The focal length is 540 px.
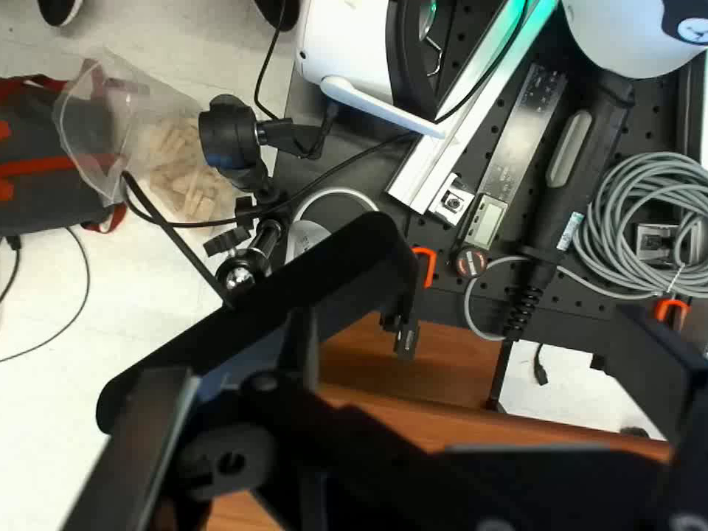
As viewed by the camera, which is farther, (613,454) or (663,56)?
(663,56)

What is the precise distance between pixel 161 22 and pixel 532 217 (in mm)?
1065

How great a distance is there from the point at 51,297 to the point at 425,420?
111.9 cm

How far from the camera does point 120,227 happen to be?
130.4 centimetres

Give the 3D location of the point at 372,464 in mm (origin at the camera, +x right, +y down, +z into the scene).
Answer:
(3, 31, 83)

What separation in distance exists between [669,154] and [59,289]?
1316mm

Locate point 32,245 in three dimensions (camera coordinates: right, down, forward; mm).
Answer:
(-759, -48, 1310)

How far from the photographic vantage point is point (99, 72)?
112.0cm

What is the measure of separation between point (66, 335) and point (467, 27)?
124.0 cm

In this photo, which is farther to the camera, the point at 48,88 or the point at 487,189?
the point at 48,88

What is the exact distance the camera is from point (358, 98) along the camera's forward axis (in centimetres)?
40.5

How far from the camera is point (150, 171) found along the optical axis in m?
1.228

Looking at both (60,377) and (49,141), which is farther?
(60,377)

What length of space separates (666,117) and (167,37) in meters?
1.098

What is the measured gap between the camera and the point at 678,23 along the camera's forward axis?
0.375 metres

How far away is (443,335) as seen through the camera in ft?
2.754

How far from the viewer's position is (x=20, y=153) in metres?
1.066

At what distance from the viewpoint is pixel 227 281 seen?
0.940ft

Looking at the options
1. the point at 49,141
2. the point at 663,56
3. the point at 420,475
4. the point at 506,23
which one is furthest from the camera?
the point at 49,141

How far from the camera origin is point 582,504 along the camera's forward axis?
8.2cm

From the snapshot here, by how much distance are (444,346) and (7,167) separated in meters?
0.886

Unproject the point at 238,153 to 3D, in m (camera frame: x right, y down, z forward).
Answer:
(-0.065, -0.064, 0.311)

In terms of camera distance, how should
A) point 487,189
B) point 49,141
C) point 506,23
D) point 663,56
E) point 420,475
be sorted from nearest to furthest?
1. point 420,475
2. point 663,56
3. point 506,23
4. point 487,189
5. point 49,141
